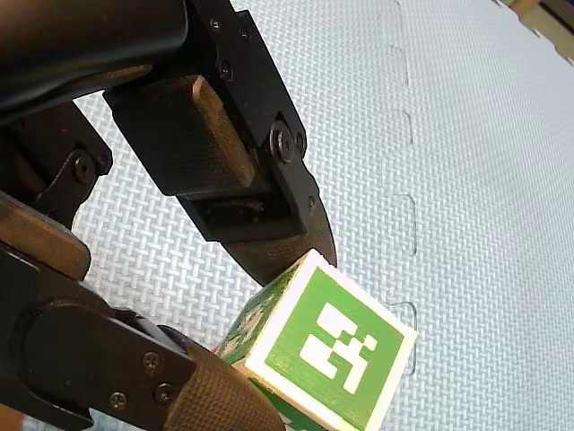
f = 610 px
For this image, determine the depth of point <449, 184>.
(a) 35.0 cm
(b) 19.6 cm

(a) 35.0 cm

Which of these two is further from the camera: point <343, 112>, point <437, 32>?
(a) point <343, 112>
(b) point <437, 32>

(b) point <437, 32>

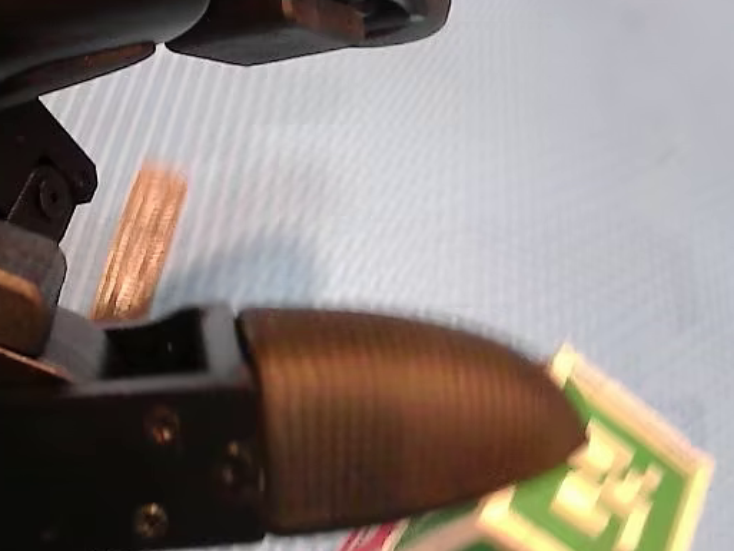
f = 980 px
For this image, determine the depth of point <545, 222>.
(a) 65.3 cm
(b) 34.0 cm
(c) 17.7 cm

(b) 34.0 cm

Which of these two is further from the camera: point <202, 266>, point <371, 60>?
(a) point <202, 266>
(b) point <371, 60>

(b) point <371, 60>

